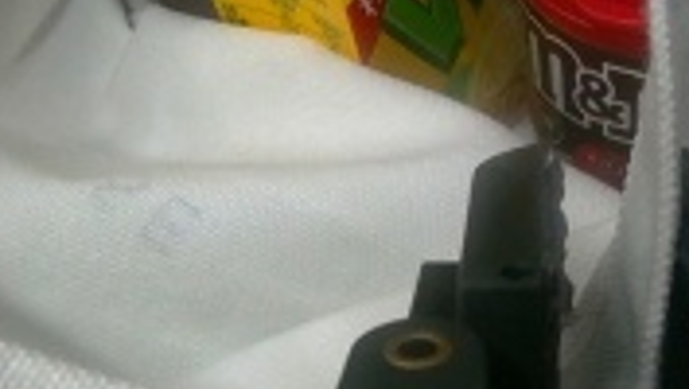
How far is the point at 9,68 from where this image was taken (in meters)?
0.217

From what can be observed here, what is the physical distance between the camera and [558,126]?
0.165 m

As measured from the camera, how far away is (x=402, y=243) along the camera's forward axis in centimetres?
12.6

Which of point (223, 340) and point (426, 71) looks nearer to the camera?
point (223, 340)

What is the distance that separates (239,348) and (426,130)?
0.153 feet

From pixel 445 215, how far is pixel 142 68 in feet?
0.305

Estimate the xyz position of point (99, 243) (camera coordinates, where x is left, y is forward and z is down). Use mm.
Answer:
(40, 152, 8)

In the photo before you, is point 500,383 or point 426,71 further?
point 426,71

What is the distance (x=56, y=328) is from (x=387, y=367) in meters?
0.100

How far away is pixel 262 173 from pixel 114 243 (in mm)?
27

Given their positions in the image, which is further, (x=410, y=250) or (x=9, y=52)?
(x=9, y=52)

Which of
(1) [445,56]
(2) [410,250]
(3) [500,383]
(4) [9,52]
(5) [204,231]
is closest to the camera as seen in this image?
(3) [500,383]

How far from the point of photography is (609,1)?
131 millimetres

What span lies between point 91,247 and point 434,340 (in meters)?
0.094

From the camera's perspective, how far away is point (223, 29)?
0.174 m

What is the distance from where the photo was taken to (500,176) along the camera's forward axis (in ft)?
0.295

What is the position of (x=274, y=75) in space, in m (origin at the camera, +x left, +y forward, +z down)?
(0.012, 0.163, -0.022)

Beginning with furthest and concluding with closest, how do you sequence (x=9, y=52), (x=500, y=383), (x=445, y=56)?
(x=9, y=52) > (x=445, y=56) > (x=500, y=383)

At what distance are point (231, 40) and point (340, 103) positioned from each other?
3.1 cm

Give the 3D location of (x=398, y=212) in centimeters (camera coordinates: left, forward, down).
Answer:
(-0.8, 12.6, 0.3)

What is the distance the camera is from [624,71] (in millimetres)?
139

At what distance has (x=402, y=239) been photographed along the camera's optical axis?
0.413 ft

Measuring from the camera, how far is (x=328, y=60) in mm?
158
